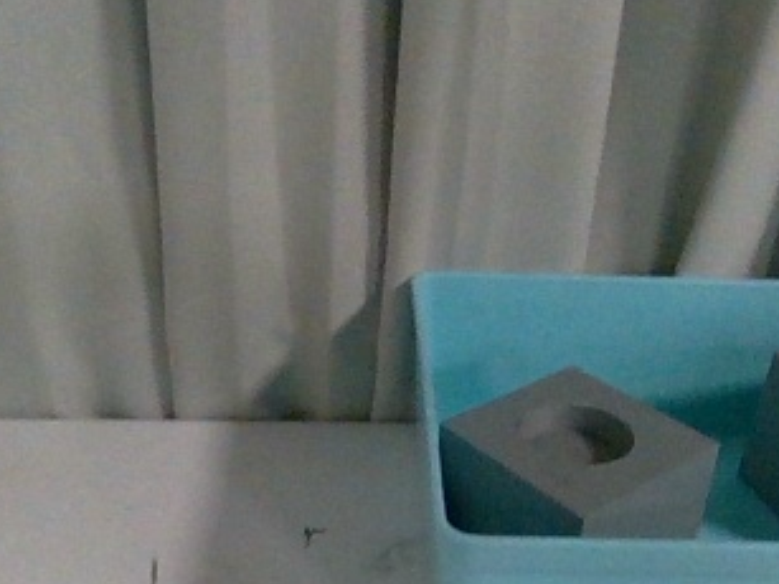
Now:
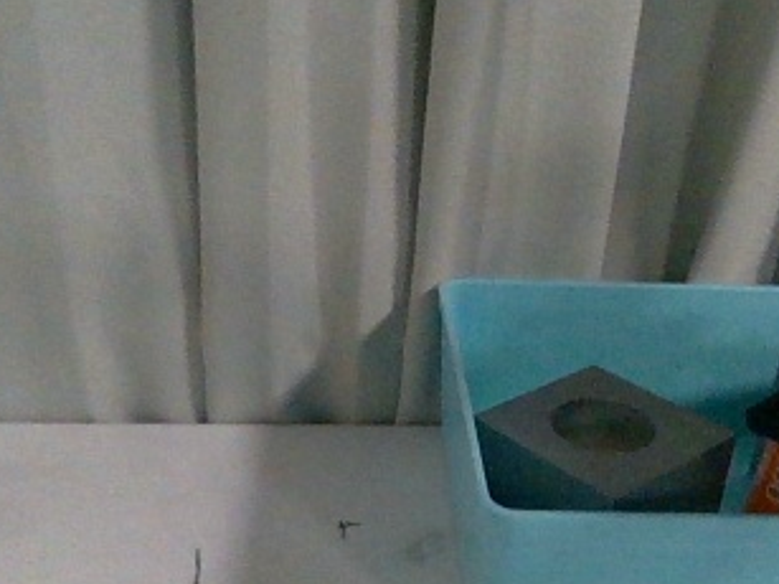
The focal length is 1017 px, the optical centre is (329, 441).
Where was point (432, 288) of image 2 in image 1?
[405, 281]
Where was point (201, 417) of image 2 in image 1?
[168, 413]
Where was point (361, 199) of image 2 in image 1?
[329, 189]
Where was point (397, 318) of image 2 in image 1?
[369, 312]
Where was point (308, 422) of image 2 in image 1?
[279, 419]
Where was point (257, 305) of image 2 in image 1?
[222, 300]
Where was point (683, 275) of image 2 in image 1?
[673, 264]
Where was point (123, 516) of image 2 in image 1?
[79, 522]
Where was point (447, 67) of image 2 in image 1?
[417, 50]
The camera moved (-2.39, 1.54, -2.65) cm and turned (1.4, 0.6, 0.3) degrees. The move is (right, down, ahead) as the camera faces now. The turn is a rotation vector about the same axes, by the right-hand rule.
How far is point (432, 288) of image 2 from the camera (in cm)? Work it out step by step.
In image 1: (405, 281)
Lens distortion: small
Without the rotation = (405, 281) rotated by (-1.4, -0.6, -0.3) degrees = (393, 306)
Disparity in x = 393 - 432 = -39 px
Pixels from centre = 393 - 329 = 64 px
Depth = (focal length * move right - pixels from centre * move ahead) / disparity = (1017 * (-2.39) - 64 * (-2.65)) / (-39) = (-2430.63 - (-169.6)) / (-39) = -2261.03 / (-39) = 58.0 cm
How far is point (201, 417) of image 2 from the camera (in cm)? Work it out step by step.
In image 1: (168, 413)
Lens distortion: small
Without the rotation = (168, 413) rotated by (-1.4, -0.6, -0.3) degrees = (157, 439)
Disparity in x = 157 - 201 = -44 px
Pixels from centre = 157 - 329 = -172 px
Depth = (focal length * move right - pixels from centre * move ahead) / disparity = (1017 * (-2.39) - (-172) * (-2.65)) / (-44) = (-2430.63 - 455.8) / (-44) = -2886.43 / (-44) = 65.6 cm
